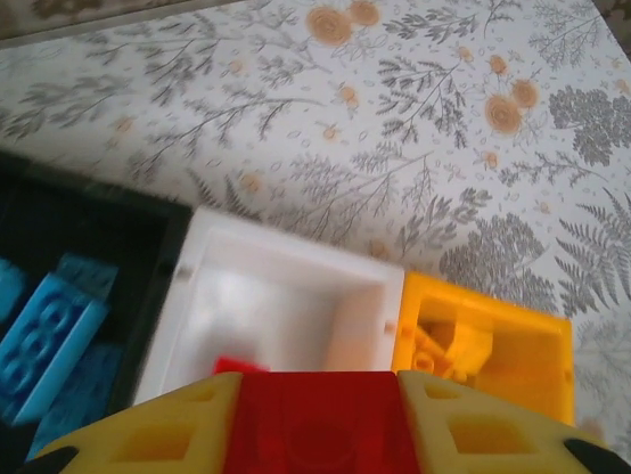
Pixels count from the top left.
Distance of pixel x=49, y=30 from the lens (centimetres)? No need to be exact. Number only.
31
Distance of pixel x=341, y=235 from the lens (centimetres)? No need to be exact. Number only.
33
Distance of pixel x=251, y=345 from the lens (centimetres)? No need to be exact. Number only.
29
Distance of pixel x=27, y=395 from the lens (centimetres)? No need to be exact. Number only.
22
